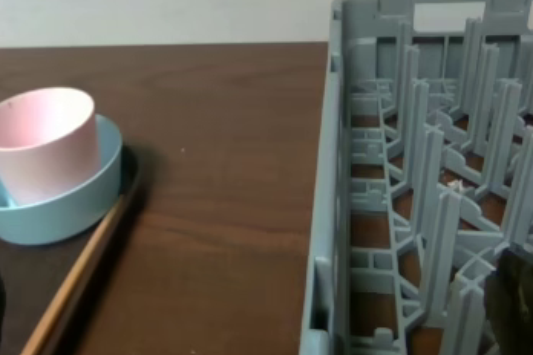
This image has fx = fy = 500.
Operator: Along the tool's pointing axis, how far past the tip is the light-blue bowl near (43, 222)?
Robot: roughly 7.5 inches
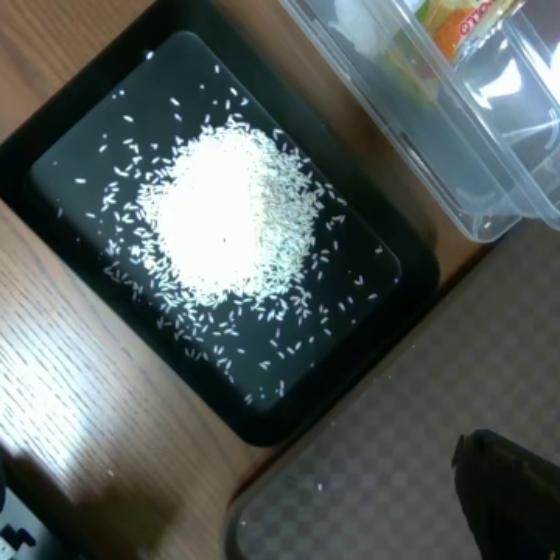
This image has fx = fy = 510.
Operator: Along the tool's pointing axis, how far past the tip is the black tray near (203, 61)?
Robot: roughly 12.9 inches
